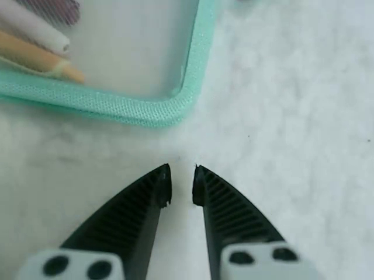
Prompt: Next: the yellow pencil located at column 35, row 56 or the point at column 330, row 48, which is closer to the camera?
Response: The yellow pencil located at column 35, row 56, it seems.

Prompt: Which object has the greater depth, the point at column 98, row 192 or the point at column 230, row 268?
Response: The point at column 98, row 192 is farther.

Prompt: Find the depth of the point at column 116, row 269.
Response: 77 mm from the camera.

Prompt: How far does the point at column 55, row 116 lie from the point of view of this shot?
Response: It's about 160 mm away.

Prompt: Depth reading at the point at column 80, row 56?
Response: Approximately 162 mm.

